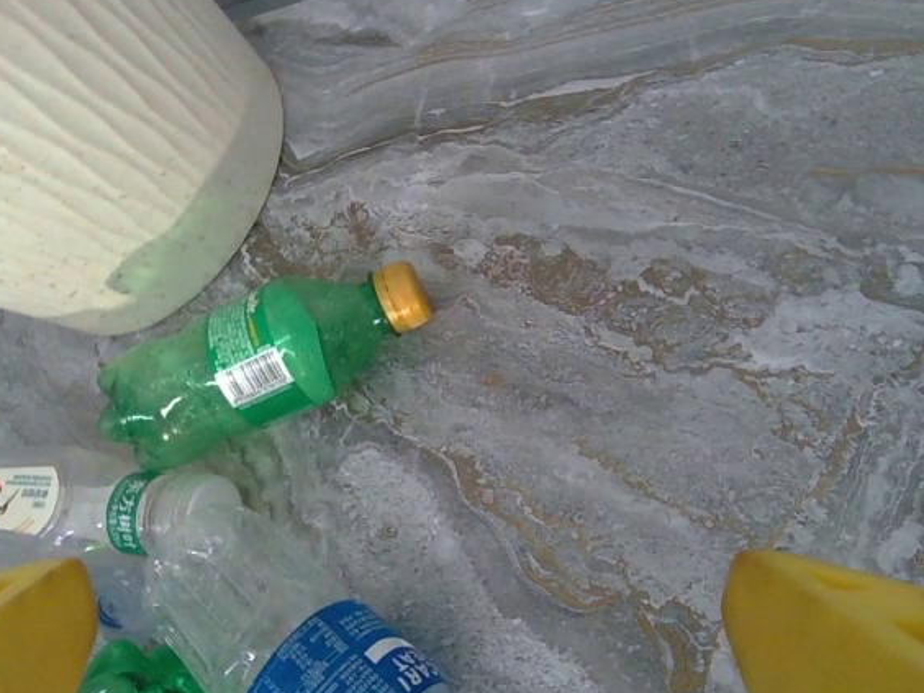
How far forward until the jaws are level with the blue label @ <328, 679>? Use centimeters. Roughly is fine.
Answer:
7 centimeters in the pointing direction.
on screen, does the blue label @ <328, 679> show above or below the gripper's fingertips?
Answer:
In the image, the blue label @ <328, 679> is below the gripper's fingertips.
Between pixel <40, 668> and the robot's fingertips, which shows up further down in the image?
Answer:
Pixel <40, 668> is further down in the image.
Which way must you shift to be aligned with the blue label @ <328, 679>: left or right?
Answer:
Confirmed: left.
